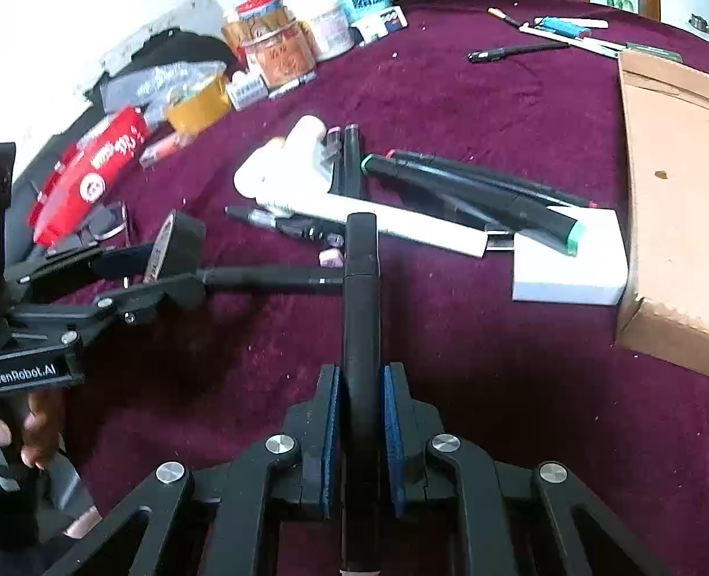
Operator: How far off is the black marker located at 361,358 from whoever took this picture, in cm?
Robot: About 11.9 cm.
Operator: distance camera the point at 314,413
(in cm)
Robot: About 9.4 cm.
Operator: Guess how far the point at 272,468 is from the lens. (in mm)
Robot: About 72 mm.
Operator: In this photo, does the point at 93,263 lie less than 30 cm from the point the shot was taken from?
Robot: Yes.
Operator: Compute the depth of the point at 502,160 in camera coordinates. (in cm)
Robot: About 22.3 cm.
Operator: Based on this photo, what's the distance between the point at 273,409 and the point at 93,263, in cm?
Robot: About 13.6 cm.
